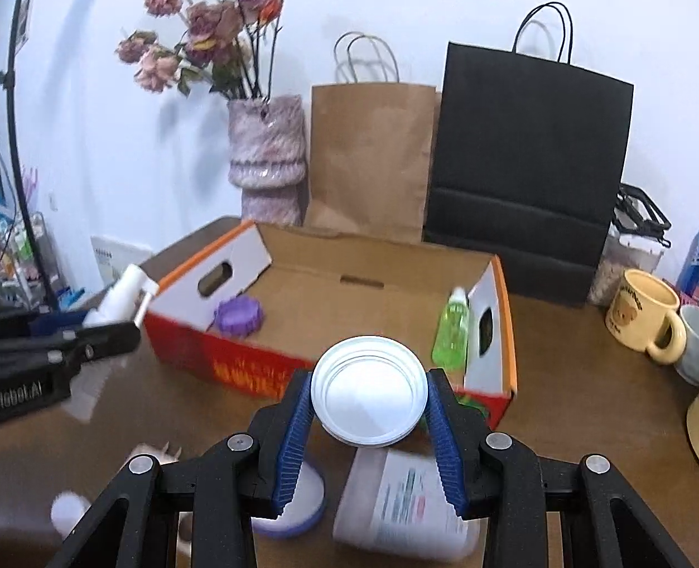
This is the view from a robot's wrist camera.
Could you estimate how far the point at (575, 58) is from the camera? Use centimetres. Format: JSON
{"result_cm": 34.5}
I need to know which is nearer the camera, the point at (333, 24) or the point at (398, 389). Format: JSON
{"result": "point at (398, 389)"}
Say how far the point at (333, 24) is from the point at (330, 184). Use centimetres. Format: JSON
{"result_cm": 28.5}
